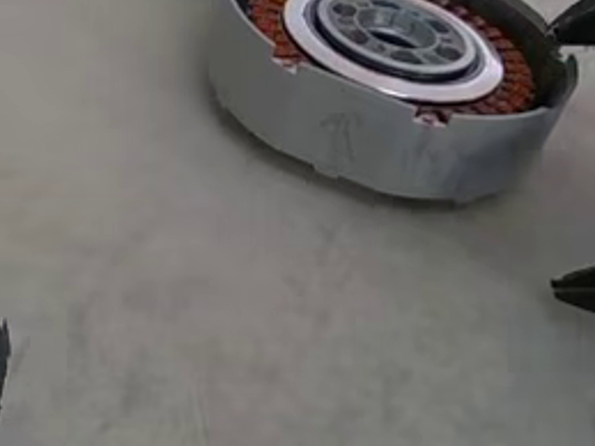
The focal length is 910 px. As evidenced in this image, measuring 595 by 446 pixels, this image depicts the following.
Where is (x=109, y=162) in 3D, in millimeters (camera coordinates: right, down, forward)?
(-44, -14, 205)

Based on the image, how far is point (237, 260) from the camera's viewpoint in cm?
19.2

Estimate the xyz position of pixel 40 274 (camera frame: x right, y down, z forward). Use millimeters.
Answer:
(-51, 10, 172)

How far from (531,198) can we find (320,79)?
70 mm

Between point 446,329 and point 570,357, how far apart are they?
0.091 ft

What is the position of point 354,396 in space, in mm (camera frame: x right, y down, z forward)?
(10, 33, 171)

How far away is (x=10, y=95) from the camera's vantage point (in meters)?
0.214

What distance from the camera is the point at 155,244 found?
188mm

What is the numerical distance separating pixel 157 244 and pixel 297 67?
5.7 centimetres

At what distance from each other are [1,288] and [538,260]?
0.415 feet

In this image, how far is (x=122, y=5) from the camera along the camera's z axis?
26.4cm

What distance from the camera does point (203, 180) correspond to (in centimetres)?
21.0

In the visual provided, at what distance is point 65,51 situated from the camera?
0.236 m

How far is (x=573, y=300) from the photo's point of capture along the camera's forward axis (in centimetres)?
20.9

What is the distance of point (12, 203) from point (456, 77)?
0.117m

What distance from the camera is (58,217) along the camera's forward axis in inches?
7.32

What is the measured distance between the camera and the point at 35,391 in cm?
15.0

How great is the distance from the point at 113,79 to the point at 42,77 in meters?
0.019
